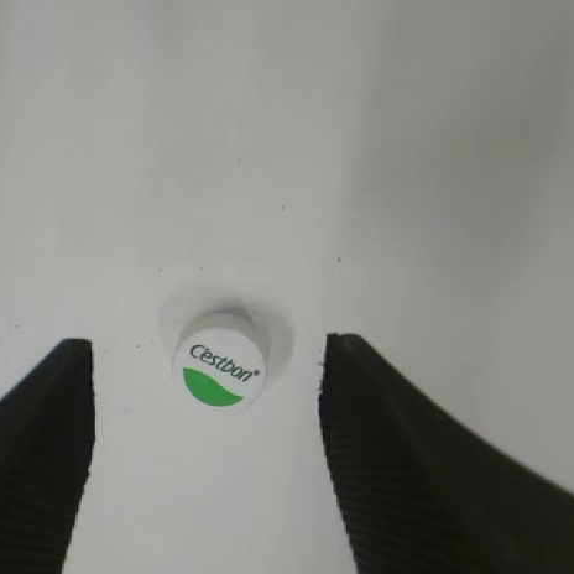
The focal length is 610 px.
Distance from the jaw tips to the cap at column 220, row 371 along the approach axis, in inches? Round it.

1 inch

